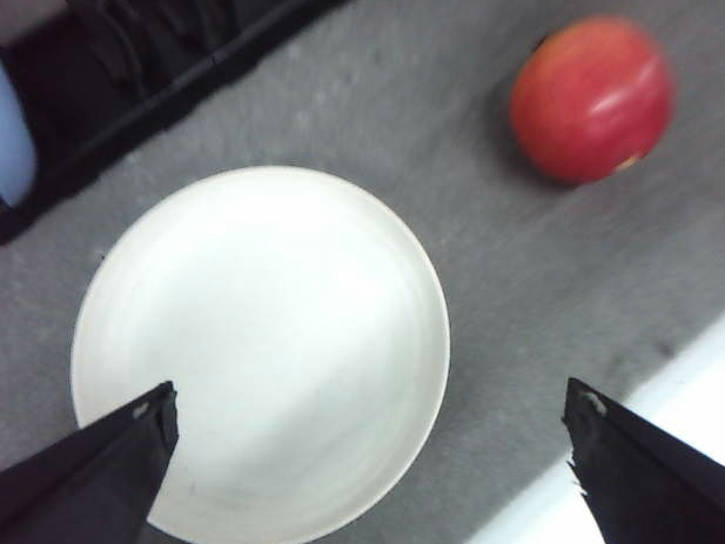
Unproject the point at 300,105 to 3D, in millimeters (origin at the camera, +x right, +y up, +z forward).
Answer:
(-41, 111, 355)

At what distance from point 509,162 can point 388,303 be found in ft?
0.387

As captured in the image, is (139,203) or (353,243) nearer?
(353,243)

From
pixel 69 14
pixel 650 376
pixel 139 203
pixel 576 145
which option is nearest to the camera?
pixel 576 145

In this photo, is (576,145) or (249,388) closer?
(576,145)

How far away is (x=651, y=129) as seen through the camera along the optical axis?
0.870ft

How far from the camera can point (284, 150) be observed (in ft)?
1.140

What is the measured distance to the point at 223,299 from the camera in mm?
318

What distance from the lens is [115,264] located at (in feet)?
1.025

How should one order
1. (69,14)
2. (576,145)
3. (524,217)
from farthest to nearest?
(69,14)
(524,217)
(576,145)

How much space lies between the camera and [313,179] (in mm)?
314

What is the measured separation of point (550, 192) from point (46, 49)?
0.348 meters

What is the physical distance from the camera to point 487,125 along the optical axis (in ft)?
1.108

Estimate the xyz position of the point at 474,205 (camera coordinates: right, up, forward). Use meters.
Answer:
(0.068, 0.041, 0.325)

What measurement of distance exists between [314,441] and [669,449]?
0.733ft

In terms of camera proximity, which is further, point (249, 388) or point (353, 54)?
point (353, 54)

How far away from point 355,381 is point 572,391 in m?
0.182

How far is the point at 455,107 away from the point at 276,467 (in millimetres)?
243

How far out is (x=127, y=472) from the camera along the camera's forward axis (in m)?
0.099

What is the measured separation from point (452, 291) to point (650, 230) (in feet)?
0.394

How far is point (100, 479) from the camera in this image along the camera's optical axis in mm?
91

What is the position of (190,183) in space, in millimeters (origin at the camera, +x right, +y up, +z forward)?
(-111, 57, 347)

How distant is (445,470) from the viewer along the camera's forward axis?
287mm
